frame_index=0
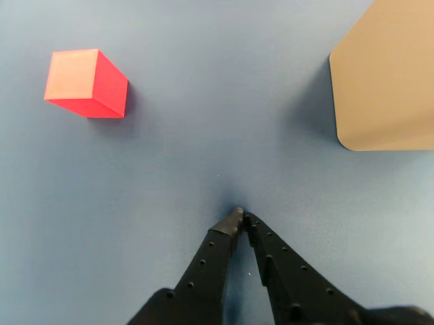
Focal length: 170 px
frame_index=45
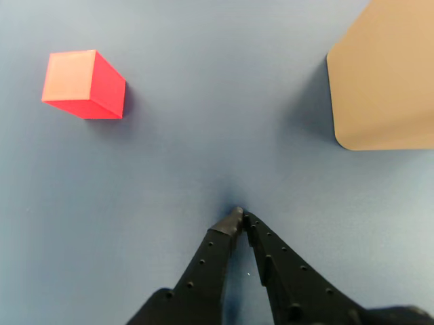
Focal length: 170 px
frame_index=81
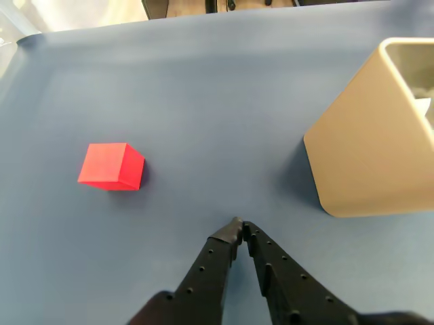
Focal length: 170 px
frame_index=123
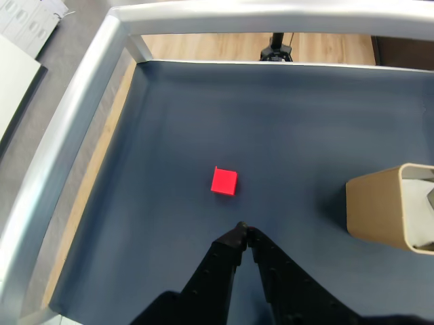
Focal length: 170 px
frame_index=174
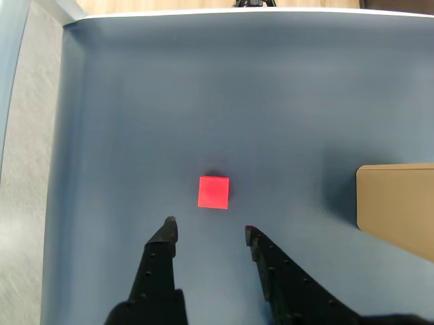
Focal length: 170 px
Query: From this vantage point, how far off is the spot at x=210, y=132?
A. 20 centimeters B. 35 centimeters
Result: A. 20 centimeters
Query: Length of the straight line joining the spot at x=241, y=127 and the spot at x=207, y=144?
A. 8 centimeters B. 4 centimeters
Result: B. 4 centimeters
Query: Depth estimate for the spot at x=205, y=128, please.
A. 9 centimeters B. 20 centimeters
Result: B. 20 centimeters
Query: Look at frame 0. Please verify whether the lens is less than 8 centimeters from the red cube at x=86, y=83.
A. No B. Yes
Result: A. No
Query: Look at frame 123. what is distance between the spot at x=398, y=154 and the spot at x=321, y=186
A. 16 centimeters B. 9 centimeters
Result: B. 9 centimeters
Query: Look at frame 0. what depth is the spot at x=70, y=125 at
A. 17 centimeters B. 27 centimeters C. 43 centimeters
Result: A. 17 centimeters
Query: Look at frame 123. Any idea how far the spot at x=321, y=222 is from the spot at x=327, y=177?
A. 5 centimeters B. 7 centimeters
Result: A. 5 centimeters
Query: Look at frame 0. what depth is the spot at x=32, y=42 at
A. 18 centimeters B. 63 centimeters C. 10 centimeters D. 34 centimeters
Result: A. 18 centimeters
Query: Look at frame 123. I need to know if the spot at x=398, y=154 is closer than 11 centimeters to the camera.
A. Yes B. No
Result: B. No
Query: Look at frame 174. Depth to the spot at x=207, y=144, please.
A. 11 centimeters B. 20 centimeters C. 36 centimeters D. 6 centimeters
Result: B. 20 centimeters
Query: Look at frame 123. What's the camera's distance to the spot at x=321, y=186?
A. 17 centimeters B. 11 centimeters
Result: A. 17 centimeters
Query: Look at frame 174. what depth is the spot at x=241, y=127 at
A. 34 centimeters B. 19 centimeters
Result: B. 19 centimeters
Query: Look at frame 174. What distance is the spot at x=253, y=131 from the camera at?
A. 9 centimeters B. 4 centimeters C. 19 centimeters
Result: C. 19 centimeters
